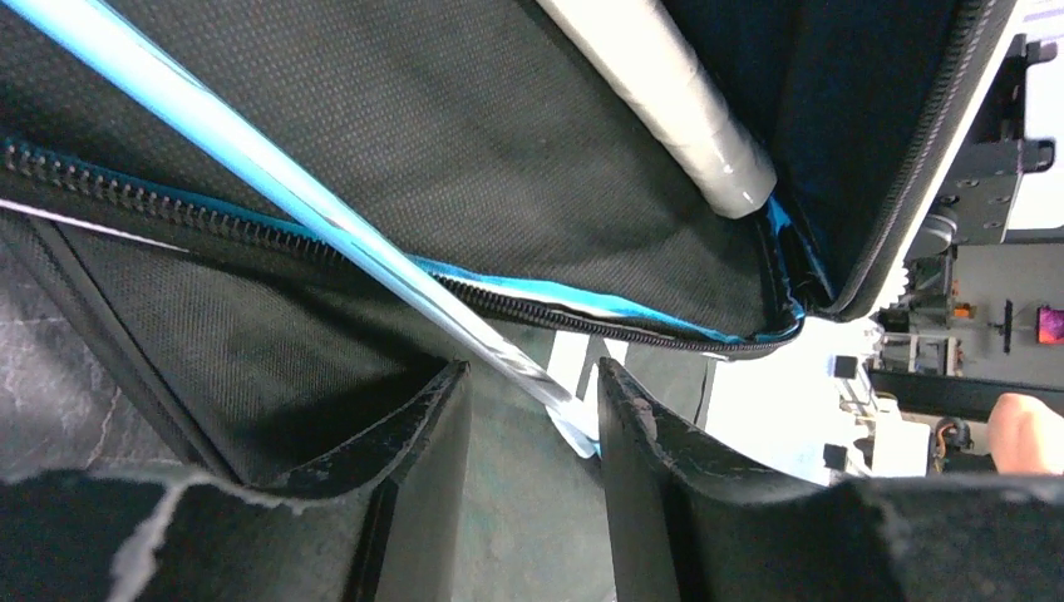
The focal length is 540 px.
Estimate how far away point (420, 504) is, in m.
0.081
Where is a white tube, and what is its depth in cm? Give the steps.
Location: (622, 31)
Endpoints: (637, 113), (698, 62)
Apparent size = √((698 - 637)² + (113 - 62)²) = 80 px
True size ≈ 2.4 cm
Depth = focal length × true size / apparent size = 540 × 2.4 / 80 = 16.2 cm
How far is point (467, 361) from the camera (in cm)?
14.5
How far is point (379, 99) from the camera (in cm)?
11.6
